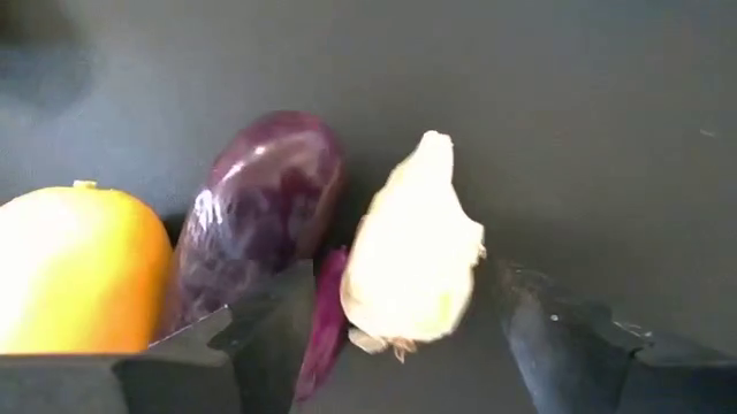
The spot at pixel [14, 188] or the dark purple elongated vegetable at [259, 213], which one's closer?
The dark purple elongated vegetable at [259, 213]
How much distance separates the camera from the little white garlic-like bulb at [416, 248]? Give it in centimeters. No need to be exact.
About 10 centimeters
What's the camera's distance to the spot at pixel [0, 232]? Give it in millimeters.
About 109 millimeters
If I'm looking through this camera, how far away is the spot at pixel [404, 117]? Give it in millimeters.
About 130 millimeters
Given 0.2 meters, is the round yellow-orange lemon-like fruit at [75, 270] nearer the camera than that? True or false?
True
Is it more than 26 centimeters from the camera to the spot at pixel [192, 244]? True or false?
False
